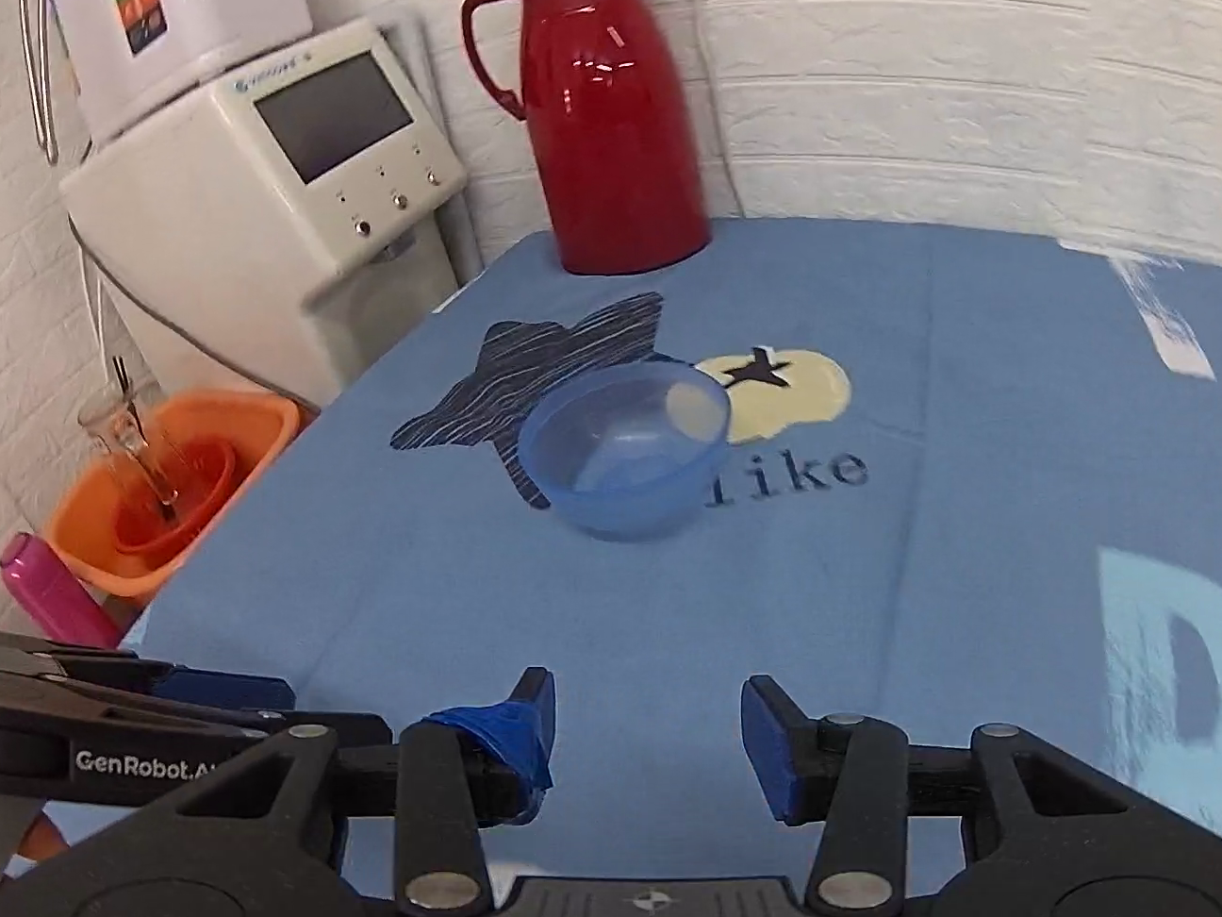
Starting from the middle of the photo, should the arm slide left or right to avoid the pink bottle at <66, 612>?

right

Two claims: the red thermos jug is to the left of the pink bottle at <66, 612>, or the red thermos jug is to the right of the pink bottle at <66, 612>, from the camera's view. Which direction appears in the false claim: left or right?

left

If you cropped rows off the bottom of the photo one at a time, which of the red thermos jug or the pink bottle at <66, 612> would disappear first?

the pink bottle

